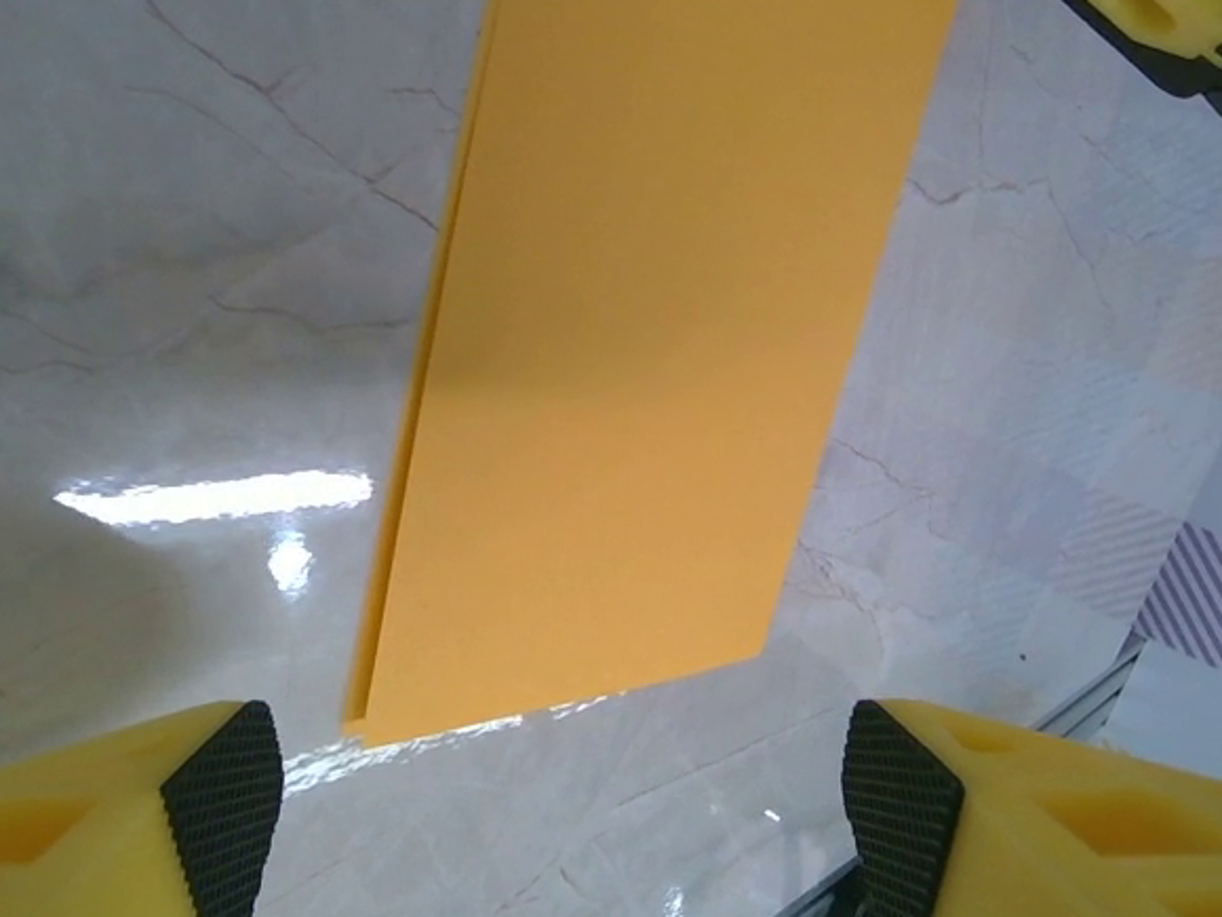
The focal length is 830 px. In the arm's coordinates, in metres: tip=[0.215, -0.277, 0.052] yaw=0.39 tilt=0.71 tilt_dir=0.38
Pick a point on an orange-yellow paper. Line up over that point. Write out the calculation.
Orange-yellow paper: at (698, 100)
Where the gripper would land: (391, 592)
Offset right in the image ~ 0.056 m
Offset up in the image ~ 0.061 m
Image right, in the arm's axes = (cos(yaw), sin(yaw)) = (cos(0.39), sin(0.39)) = (0.925, 0.380)
Image up, in the arm's axes = (-sin(yaw), cos(yaw)) = (-0.380, 0.925)
Move = offset right * image right + offset up * image up = 0.056 * (0.925, 0.380) + 0.061 * (-0.380, 0.925) = (0.029, 0.078) m
Goal = tip + move = (0.215, -0.277) + (0.029, 0.078) = (0.244, -0.199) m
Distance to move = sqrt(0.029**2 + 0.078**2) = 0.083 m
Already lined up (within 0.02 m)? 0.083 >= 0.02, so no
